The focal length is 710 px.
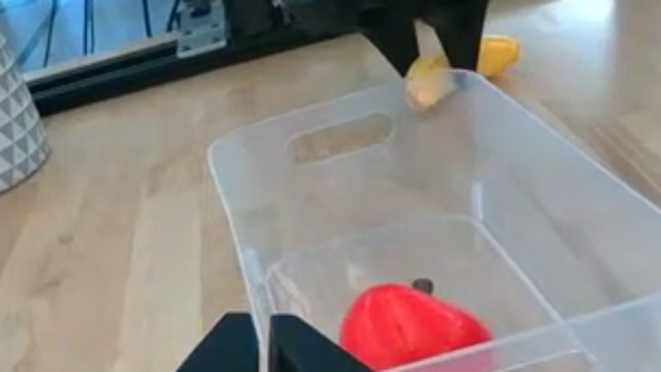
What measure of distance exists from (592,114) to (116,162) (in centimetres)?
33.8

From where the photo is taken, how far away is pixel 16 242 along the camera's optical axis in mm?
465

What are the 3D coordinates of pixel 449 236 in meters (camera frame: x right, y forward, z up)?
(0.060, 0.385, -0.027)

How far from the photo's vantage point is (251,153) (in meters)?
0.362

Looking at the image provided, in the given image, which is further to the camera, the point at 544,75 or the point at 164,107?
the point at 164,107

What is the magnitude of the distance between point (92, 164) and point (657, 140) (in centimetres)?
39.1

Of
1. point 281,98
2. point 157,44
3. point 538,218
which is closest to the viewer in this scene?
point 538,218

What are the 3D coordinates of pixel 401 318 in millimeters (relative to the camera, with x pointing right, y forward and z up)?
(23, 248, -46)

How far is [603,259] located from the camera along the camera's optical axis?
0.909ft

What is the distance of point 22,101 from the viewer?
1.800 ft

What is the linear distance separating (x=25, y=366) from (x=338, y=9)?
11.21 inches

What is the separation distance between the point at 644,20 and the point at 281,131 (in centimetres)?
33.9

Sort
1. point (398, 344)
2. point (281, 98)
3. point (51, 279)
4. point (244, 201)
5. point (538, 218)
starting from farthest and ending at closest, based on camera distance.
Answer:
point (281, 98) → point (51, 279) → point (244, 201) → point (538, 218) → point (398, 344)

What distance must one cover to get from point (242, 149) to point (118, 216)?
0.506 ft

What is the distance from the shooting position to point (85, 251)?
1.443 ft

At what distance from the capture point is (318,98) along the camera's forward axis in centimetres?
57.2

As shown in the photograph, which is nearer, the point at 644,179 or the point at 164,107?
the point at 644,179

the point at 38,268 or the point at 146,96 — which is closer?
the point at 38,268

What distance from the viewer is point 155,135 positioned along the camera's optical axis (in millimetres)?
575

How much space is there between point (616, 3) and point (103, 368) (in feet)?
1.603

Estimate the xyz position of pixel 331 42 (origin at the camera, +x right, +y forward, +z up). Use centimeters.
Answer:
(-0.2, 67.5, 13.3)

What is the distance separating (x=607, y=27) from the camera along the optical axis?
57.3cm

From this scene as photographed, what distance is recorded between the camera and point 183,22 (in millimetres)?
758
